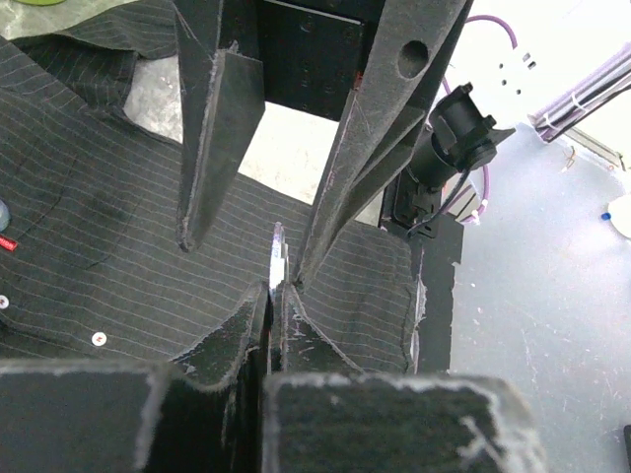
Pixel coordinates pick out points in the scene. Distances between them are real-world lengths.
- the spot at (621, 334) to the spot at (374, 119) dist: 71.6 cm.
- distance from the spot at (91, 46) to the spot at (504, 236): 59.6 cm.
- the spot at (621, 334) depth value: 65.7 cm.
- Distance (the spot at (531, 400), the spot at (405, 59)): 53.6 cm.
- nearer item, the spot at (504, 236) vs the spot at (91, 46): The spot at (91, 46).
